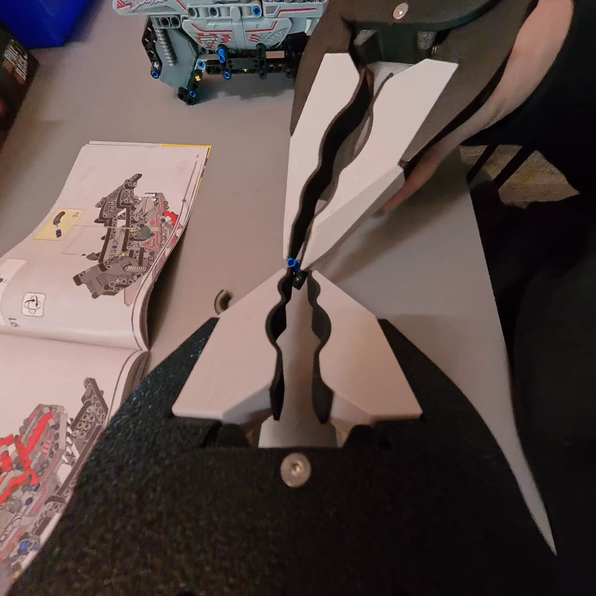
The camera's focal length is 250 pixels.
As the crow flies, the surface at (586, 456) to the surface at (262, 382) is 15 cm.
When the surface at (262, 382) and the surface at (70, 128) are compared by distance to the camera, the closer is the surface at (262, 382).
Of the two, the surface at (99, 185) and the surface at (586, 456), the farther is the surface at (99, 185).
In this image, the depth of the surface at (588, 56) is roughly 13 cm.
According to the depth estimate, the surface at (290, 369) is 17 cm from the camera.
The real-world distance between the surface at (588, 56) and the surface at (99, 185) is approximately 35 cm.
